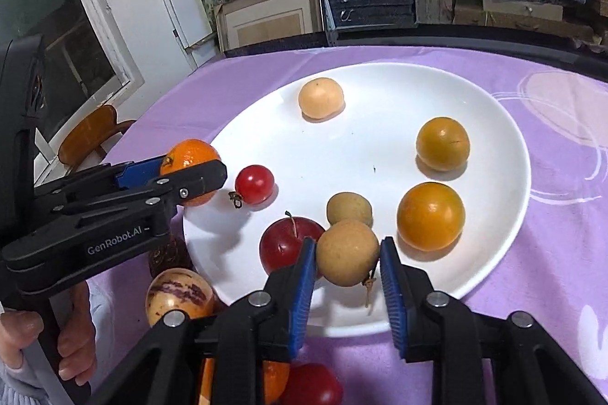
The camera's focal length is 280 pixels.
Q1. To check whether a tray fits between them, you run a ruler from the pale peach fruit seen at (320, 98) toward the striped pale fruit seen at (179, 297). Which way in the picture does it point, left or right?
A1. left

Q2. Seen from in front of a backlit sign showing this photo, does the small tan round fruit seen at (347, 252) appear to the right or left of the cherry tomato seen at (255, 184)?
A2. right

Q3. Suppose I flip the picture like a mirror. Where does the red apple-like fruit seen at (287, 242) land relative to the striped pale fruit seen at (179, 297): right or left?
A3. left

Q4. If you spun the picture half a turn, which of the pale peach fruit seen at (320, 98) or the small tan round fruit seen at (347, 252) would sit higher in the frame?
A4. the small tan round fruit

